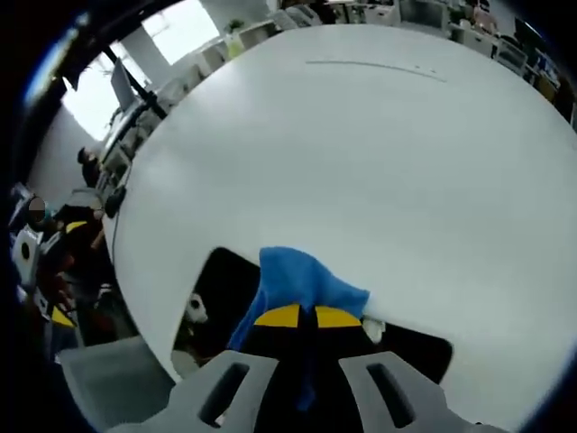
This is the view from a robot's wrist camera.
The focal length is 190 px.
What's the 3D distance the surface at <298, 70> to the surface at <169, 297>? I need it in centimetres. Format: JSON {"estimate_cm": 44.6}
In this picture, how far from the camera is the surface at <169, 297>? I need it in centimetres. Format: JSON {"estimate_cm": 17.1}
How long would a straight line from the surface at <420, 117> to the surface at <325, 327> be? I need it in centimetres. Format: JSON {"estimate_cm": 24.7}
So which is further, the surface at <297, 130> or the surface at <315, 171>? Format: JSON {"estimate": "surface at <297, 130>"}
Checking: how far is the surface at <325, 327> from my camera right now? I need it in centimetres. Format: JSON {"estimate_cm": 7.9}
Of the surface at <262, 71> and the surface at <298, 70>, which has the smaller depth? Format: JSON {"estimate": "surface at <298, 70>"}
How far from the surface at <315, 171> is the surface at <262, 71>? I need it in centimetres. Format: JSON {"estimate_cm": 37.7}
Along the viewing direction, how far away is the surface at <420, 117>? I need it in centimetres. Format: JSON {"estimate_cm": 17.7}
